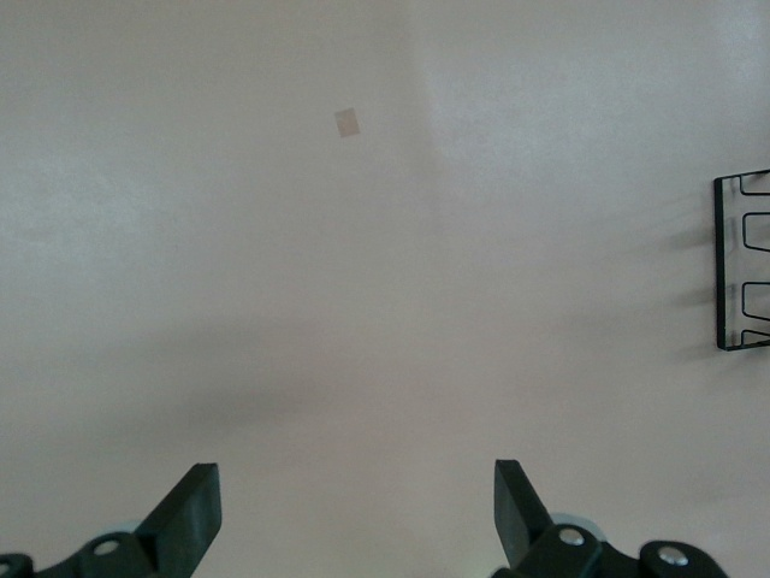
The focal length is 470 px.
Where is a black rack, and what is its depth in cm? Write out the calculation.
Pixel: (741, 264)
Edge pixels: (741, 174), (741, 348)
Apparent size = 348 - 174 = 174 px
Real size: about 22.8 cm
Depth = focal length * real size / apparent size = 470 * 22.8 / 174 = 61.6 cm
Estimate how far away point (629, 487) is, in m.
0.646
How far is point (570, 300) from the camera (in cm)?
59.9
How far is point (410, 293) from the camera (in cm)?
58.7
